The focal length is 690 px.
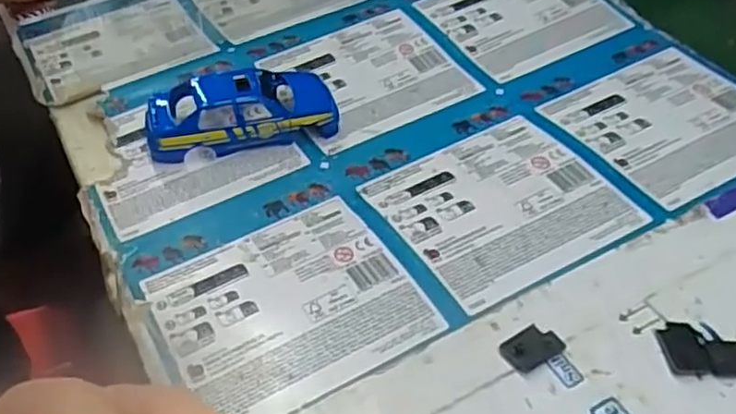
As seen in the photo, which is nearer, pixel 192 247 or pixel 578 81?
pixel 192 247

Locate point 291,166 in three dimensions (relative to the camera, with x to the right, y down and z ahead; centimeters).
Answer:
(-5.2, -2.7, 46.0)

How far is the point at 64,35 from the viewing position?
1.767 ft

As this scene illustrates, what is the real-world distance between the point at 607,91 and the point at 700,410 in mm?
233

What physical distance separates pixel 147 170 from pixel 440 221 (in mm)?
192

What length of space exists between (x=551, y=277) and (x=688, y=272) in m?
0.07

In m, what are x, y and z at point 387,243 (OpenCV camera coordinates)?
(0.009, 0.020, 0.417)

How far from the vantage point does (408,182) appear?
0.45 meters

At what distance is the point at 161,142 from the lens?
43.6cm

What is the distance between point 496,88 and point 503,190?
0.11 meters

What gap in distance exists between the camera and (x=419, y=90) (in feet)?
1.70

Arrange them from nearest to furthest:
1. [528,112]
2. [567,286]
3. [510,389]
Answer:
[510,389] < [567,286] < [528,112]

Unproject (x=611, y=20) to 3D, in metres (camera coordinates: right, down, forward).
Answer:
(0.188, -0.149, 0.573)

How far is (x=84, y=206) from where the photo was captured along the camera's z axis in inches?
16.81

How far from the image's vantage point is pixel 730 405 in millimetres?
367

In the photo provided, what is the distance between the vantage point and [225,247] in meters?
0.41

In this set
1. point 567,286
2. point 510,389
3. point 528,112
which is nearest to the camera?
point 510,389

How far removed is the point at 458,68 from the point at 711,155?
169 mm

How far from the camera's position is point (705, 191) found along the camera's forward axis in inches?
18.13

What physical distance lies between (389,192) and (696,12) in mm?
422

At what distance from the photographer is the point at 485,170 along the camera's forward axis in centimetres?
46.1

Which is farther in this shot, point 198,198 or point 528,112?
point 528,112

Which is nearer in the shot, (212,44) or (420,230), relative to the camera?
(420,230)
